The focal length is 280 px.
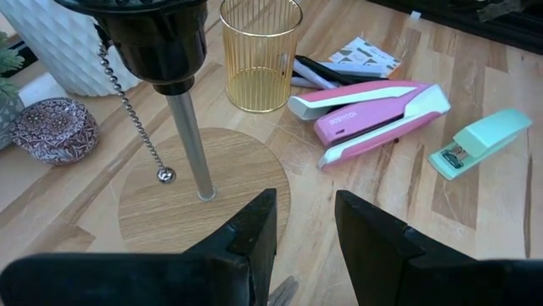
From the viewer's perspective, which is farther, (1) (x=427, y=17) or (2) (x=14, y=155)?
(1) (x=427, y=17)

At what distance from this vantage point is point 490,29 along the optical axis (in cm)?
44.6

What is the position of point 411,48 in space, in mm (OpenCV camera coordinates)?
(214, -165, 423)

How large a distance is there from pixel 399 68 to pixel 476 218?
224mm

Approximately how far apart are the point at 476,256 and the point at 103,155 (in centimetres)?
37.7

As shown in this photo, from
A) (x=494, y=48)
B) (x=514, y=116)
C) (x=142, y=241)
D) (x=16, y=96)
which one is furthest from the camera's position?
(x=494, y=48)

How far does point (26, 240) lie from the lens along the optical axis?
0.765 ft

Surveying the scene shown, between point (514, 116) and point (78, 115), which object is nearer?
point (78, 115)

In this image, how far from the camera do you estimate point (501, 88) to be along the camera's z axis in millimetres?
389

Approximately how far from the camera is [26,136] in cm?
23.9

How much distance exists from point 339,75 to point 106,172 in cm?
28.6

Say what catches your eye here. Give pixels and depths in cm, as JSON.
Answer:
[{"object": "lamp stand", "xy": [191, 145], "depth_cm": 16.5}]

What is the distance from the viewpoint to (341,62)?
1.253 ft

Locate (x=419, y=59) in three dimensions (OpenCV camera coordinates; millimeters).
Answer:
(219, -143, 409)

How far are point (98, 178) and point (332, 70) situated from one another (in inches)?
11.44

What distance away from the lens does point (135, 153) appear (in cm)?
28.3

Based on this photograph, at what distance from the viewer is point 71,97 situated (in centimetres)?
31.7

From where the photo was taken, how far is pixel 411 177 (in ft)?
0.97
